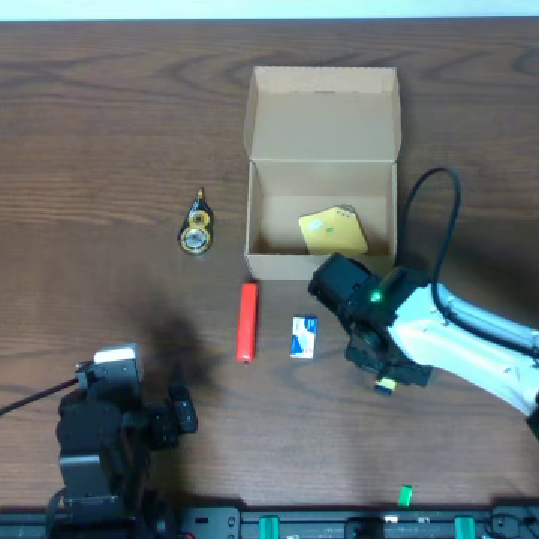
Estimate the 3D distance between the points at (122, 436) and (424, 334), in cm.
28.7
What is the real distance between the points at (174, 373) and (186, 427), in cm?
6.2
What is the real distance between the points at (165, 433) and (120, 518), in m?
0.129
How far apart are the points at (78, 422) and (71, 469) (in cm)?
4.6
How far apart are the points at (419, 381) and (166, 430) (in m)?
0.287
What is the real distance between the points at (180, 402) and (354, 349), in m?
0.206
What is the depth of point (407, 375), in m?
0.790
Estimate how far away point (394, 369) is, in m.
0.779
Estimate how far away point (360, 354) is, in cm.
80.1
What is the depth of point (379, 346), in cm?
63.2
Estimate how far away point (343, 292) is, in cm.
69.6
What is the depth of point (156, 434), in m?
0.741
